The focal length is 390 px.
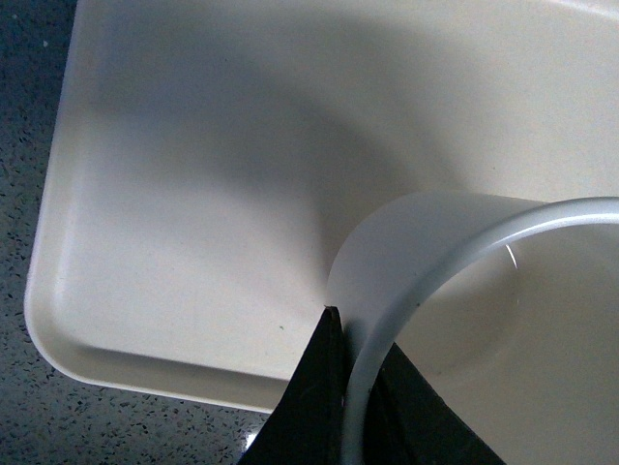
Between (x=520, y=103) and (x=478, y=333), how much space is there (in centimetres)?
10.3

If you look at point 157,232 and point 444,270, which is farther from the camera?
point 157,232

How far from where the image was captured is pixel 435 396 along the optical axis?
7.0 centimetres

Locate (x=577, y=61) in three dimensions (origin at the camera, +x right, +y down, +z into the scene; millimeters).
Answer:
(120, -79, 170)

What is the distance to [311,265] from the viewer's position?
0.538ft

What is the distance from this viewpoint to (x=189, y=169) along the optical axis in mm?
159

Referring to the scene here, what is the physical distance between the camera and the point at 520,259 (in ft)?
0.527

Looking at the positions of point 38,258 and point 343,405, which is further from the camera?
point 38,258

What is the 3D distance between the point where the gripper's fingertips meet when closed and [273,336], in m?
0.069

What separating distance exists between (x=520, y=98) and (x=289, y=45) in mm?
104

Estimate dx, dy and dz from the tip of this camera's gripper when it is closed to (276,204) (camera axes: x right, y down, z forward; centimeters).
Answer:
(-2.3, -3.5, 6.1)

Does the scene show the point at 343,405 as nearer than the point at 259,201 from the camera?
Yes

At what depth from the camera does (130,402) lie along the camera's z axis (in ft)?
0.535

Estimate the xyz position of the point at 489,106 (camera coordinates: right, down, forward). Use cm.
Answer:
(7.9, -5.8, 16.8)

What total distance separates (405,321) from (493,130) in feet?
0.440

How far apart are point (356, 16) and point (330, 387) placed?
0.153 meters

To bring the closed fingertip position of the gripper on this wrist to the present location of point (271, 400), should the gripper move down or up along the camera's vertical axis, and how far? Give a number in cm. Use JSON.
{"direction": "down", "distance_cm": 4.7}

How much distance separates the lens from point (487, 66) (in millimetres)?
167

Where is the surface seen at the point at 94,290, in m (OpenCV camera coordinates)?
(-0.088, 0.021, 0.157)

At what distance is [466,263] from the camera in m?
0.066

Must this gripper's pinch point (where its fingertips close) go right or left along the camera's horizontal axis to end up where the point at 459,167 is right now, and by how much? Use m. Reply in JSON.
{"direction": "right", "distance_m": 0.057}

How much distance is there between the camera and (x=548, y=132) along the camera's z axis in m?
0.171

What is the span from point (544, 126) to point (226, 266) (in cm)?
15.2

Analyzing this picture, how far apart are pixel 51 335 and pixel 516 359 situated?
18.8 centimetres

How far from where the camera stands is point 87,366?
15.6 centimetres
